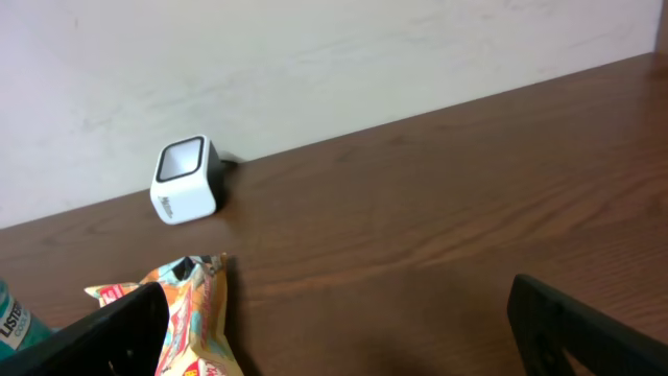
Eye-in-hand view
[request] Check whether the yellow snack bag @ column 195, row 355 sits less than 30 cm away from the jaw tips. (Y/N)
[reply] Y
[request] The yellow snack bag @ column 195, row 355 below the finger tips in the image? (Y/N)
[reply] Y.
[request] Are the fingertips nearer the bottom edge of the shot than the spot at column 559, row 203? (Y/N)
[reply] Y.
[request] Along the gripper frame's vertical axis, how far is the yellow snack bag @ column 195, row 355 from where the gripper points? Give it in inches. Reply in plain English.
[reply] The up/down offset of the yellow snack bag @ column 195, row 355 from the tool axis, in the tool frame, is 4.8 in down.
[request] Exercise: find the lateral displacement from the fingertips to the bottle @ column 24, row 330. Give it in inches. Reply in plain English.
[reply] Centering the tool tip on the bottle @ column 24, row 330 calls for a sideways translation of 10.0 in to the left.
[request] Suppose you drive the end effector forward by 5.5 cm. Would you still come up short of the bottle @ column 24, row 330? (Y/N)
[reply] Y
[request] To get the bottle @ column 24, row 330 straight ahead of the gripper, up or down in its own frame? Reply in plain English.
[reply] In gripper coordinates, the vertical direction toward the bottle @ column 24, row 330 is down.
